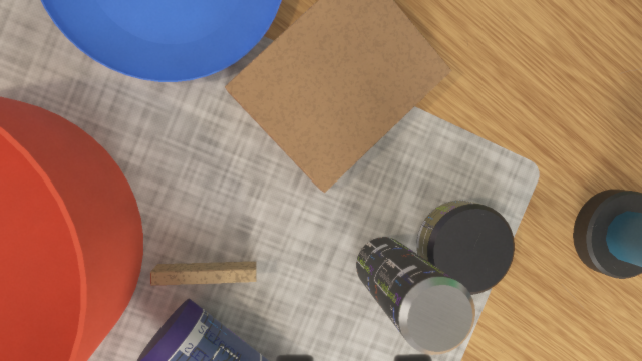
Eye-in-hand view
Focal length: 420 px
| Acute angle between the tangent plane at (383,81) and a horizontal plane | 0 degrees |
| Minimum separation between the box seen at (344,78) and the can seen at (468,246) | 9.1 cm |
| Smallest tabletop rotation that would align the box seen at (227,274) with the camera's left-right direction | 0 degrees |
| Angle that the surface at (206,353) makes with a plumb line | 56 degrees |
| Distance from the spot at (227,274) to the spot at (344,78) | 19.4 cm |
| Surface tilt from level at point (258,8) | 20 degrees |
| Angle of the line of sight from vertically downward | 9 degrees |
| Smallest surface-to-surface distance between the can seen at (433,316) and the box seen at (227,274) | 9.3 cm |
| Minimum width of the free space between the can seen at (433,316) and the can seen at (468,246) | 0.9 cm |
